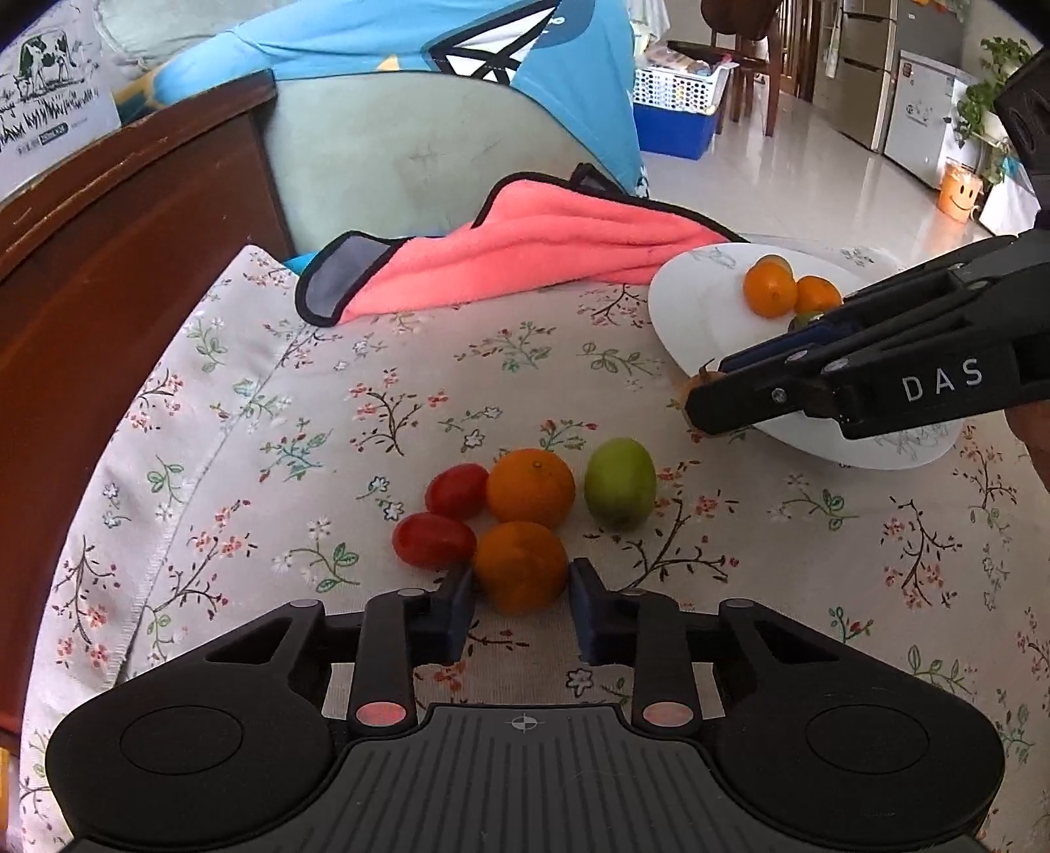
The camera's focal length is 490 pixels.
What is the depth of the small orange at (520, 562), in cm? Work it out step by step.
True size ≈ 2.8 cm
Endpoints: (520, 521), (520, 614)
Size in pixels = 614 - 521 = 93 px
Distance = focal length × true size / size in pixels = 490 × 2.8 / 93 = 14.8 cm
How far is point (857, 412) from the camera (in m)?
0.098
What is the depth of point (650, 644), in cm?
8.0
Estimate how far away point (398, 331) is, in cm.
27.9
